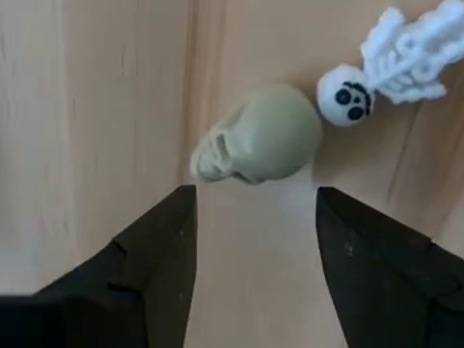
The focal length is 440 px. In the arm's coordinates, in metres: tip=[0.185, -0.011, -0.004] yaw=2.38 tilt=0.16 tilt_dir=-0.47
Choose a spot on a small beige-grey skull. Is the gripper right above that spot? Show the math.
Small beige-grey skull: at (258, 146)
Going straight down, the gripper lands at: (261, 183)
Gap right in the picture ≈ 0.000 m
Gap up in the picture ≈ 0.019 m
Picture right, in the arm's axes = (cos(yaw), sin(yaw)) = (cos(2.38), sin(2.38)) = (-0.724, 0.690)
Picture up, in the arm's axes = (-sin(yaw), cos(yaw)) = (-0.690, -0.724)
Move = gap right * picture right + gap up * picture up = 0.000 * (-0.724, 0.690) + 0.019 * (-0.690, -0.724) = (-0.013, -0.014) m
Target = tip + move = (0.185, -0.011) + (-0.013, -0.014) = (0.172, -0.025) m
Length of the move = sqrt((-0.013)^2 + (-0.014)^2) = 0.019 m
Lined up (within 0.02 m)? 0.019 < 0.02, so yes
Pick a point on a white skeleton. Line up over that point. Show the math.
White skeleton: at (408, 49)
Going straight down, the gripper lands at: (261, 183)
Gap right in the picture ≈ 0.030 m
Gap up in the picture ≈ 0.040 m
Picture right, in the arm's axes = (cos(yaw), sin(yaw)) = (cos(2.38), sin(2.38)) = (-0.724, 0.690)
Picture up, in the arm's axes = (-sin(yaw), cos(yaw)) = (-0.690, -0.724)
Move = gap right * picture right + gap up * picture up = 0.030 * (-0.724, 0.690) + 0.040 * (-0.690, -0.724) = (-0.049, -0.008) m
Target = tip + move = (0.185, -0.011) + (-0.049, -0.008) = (0.136, -0.019) m
Length of the move = sqrt((-0.049)^2 + (-0.008)^2) = 0.050 m
Lined up before moving (within 0.02 m)? 0.050 >= 0.02, so no
